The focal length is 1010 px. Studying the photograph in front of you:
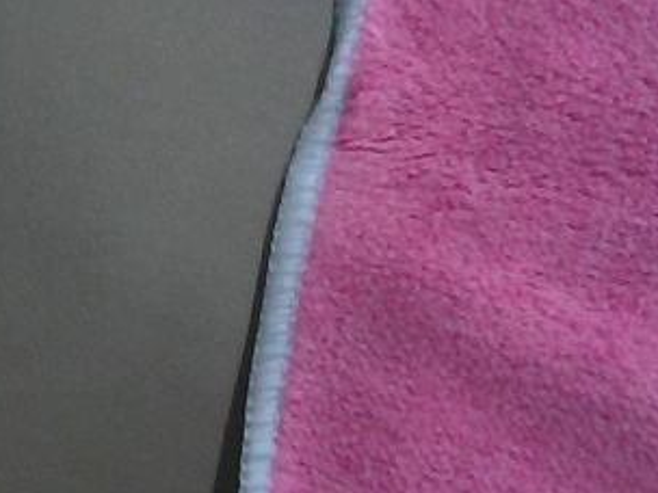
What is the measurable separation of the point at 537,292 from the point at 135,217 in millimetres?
74

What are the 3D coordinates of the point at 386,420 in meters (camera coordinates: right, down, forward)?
(0.010, 0.031, 0.181)

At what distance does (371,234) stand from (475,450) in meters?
0.042

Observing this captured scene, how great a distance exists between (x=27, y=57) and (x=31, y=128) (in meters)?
0.013

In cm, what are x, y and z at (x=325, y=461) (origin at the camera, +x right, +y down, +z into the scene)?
(-0.1, 3.8, 18.0)

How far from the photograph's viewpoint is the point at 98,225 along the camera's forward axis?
178 millimetres

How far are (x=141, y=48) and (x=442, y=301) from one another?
0.233 ft

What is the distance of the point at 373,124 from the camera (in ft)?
0.601

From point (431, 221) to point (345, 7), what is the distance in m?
0.042

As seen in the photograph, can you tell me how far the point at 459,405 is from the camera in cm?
18.2

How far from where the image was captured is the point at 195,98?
18.1 centimetres

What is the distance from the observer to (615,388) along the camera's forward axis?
7.27 inches

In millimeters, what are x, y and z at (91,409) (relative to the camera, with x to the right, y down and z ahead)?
(-42, 29, 177)

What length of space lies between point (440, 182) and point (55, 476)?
0.086 meters

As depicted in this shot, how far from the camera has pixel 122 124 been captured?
7.07 inches

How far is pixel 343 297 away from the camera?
0.593 ft

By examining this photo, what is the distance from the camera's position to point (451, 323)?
0.182 m

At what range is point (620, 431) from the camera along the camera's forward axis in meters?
0.185
